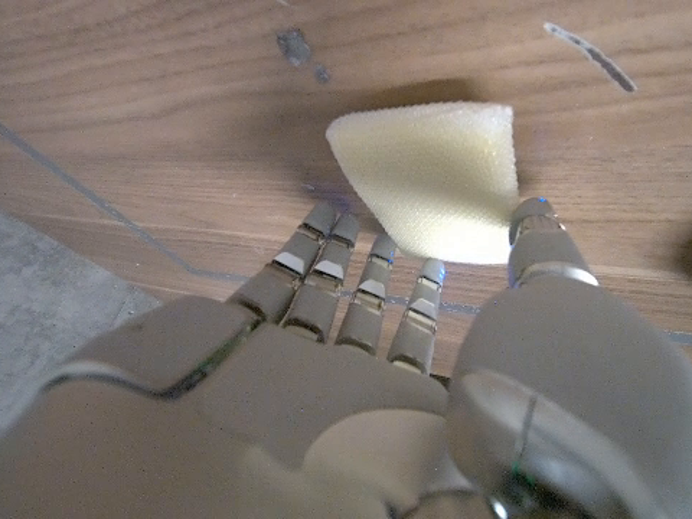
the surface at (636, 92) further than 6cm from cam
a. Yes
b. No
a

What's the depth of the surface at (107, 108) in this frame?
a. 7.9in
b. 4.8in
a

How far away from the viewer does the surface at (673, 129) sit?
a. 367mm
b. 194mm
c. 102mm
c

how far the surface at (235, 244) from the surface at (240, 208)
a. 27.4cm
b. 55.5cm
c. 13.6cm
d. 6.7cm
d

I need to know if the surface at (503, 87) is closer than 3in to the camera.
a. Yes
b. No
b

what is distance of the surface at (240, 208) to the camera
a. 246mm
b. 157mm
a

